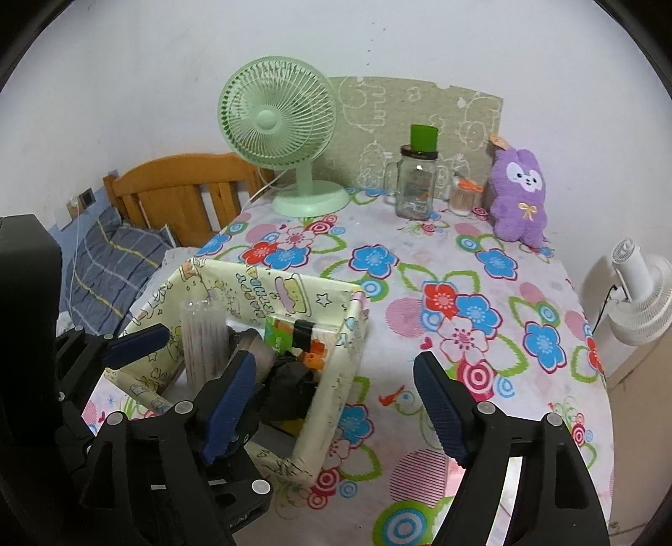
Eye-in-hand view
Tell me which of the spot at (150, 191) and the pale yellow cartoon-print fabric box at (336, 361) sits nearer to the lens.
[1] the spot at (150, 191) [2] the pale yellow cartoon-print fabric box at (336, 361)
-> [2]
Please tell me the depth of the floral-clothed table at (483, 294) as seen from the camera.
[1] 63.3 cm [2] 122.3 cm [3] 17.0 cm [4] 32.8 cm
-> [4]
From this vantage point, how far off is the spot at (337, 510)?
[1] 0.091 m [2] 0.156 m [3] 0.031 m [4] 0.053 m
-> [2]
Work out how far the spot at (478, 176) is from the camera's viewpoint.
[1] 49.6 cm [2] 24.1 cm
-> [1]
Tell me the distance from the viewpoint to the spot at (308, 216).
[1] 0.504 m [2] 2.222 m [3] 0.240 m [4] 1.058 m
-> [1]
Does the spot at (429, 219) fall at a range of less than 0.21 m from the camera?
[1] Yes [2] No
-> [2]
